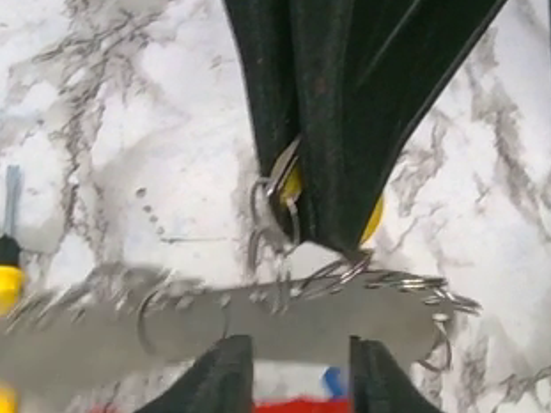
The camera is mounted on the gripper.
[INFO] depth of the point at column 505, row 256: 44.2 cm.
[INFO] farthest of the point at column 424, row 20 and the point at column 195, row 87: The point at column 195, row 87.
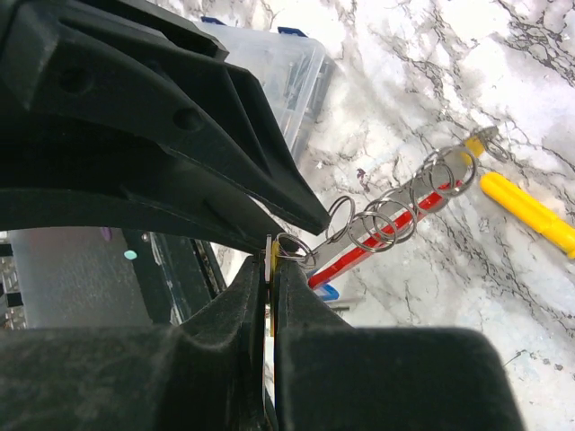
[INFO] depth of the point at column 16, row 255: 75.4 cm.
[INFO] farthest of the point at column 86, row 218 and the point at column 479, row 238: The point at column 479, row 238.
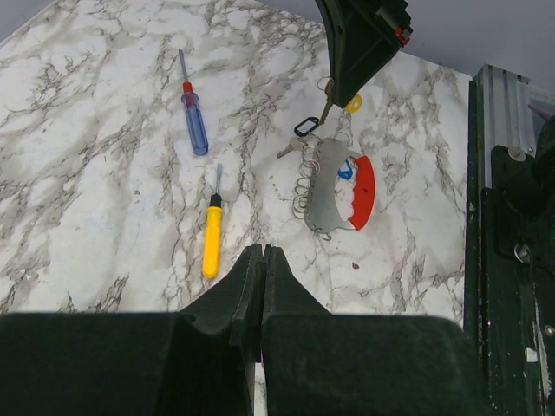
[INFO] depth of the point at column 427, row 44: 63.3 cm.
[INFO] farthest of the point at column 513, row 137 and the point at column 336, row 273: The point at column 513, row 137.
